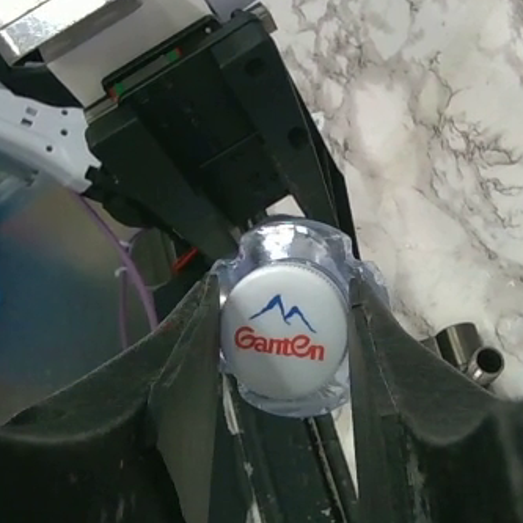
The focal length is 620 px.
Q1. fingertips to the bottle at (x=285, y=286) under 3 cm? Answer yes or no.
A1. Yes

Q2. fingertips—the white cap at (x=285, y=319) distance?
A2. About 0.013 m

